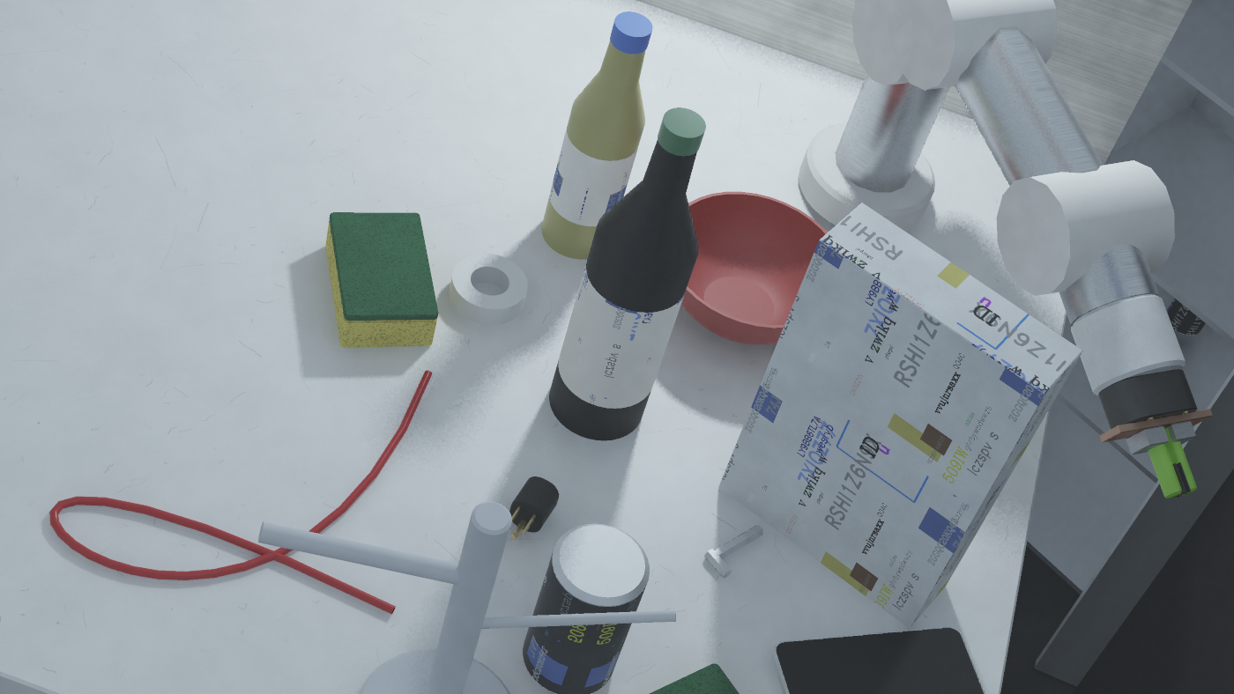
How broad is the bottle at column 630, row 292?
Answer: 0.07 metres.
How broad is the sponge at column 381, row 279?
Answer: 0.08 metres.
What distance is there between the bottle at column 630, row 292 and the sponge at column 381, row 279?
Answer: 0.24 metres.
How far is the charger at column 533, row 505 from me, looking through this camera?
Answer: 1.43 metres.
